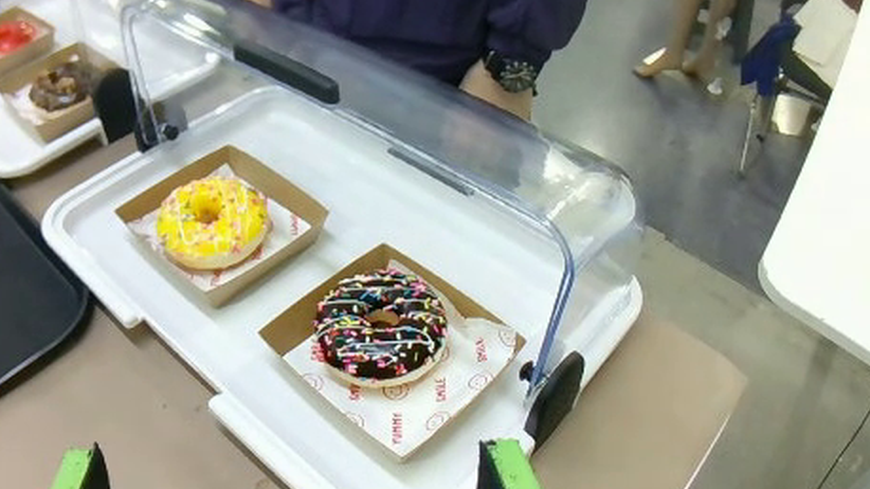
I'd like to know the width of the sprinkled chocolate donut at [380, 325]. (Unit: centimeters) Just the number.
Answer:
9.1
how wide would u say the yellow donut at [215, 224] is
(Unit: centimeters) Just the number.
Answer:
9.5
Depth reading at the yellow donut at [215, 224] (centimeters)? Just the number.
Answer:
55.5
